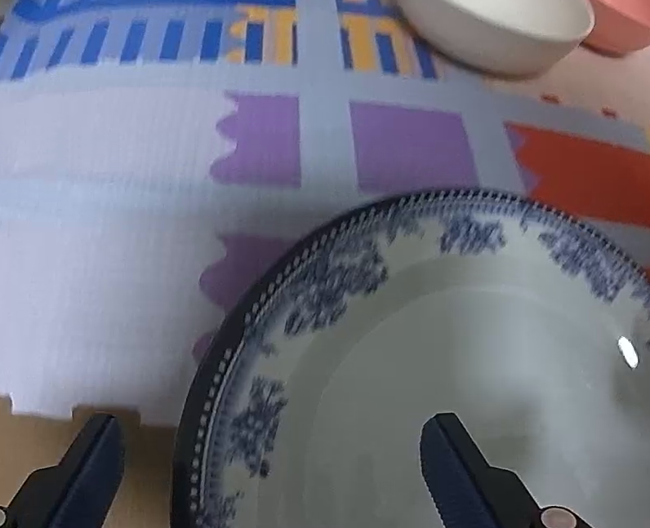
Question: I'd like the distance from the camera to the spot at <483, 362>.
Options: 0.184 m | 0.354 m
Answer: 0.184 m

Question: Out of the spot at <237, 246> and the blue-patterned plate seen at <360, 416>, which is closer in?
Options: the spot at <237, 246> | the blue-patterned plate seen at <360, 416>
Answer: the blue-patterned plate seen at <360, 416>

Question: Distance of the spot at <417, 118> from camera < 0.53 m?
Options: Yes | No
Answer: Yes

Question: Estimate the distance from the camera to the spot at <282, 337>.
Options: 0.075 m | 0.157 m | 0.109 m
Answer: 0.157 m

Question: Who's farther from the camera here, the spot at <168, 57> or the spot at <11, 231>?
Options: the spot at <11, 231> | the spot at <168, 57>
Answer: the spot at <168, 57>

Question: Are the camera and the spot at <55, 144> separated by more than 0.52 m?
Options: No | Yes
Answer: No

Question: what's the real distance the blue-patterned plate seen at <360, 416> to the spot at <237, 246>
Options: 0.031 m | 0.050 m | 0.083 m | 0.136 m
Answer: 0.083 m

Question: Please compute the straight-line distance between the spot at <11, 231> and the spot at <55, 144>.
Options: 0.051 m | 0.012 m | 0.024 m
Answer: 0.051 m

